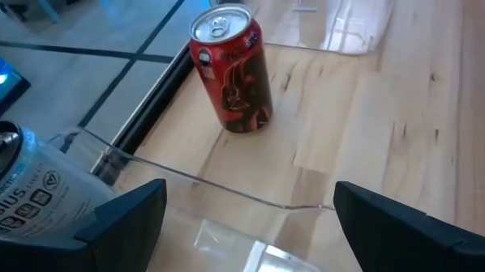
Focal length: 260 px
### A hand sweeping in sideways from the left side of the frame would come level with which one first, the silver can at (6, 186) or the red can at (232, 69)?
the silver can

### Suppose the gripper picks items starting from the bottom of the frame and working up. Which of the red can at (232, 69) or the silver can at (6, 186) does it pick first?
the silver can

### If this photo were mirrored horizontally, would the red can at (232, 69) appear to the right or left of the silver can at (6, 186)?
left

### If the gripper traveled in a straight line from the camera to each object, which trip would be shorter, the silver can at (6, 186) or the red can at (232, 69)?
the silver can

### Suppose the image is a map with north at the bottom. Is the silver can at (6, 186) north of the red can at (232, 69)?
yes

